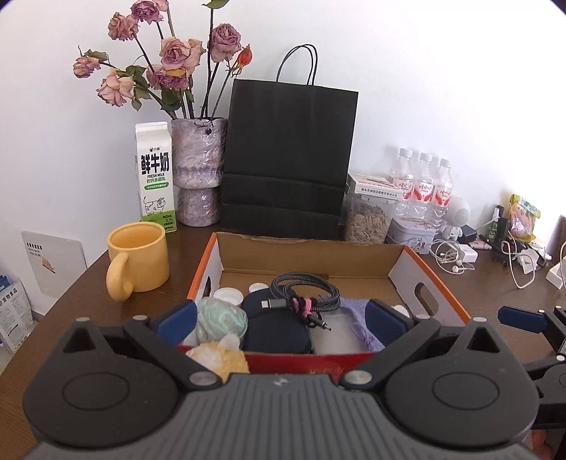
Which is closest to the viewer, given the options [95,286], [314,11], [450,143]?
[95,286]

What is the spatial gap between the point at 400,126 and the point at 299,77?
27.5 cm

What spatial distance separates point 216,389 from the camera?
55mm

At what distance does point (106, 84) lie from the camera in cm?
33.0

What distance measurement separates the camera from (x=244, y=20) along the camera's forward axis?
471 millimetres

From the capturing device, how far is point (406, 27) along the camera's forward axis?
454 mm

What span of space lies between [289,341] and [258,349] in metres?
0.032

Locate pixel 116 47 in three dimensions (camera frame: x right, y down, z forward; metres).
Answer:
(-0.451, -0.516, 0.476)

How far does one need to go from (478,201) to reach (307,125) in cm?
58.6

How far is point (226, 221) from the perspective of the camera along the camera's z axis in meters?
0.575

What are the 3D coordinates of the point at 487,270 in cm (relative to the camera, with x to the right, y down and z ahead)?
(52.9, 8.6, 52.2)

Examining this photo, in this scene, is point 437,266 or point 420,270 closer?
point 420,270

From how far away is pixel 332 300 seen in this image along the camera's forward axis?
0.305 m

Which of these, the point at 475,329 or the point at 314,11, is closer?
the point at 475,329

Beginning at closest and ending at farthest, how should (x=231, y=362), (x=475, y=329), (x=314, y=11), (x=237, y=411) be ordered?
1. (x=237, y=411)
2. (x=475, y=329)
3. (x=231, y=362)
4. (x=314, y=11)

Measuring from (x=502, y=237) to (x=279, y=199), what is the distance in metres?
0.704

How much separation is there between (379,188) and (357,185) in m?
0.043

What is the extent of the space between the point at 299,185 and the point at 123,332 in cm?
48.6

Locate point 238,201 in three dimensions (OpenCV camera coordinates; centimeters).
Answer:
(-9.1, -7.4, 55.5)

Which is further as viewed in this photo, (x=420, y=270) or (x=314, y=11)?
(x=314, y=11)

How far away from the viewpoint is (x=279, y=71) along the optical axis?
51.6cm

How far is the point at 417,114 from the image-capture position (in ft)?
1.824

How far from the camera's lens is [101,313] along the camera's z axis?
0.976 feet
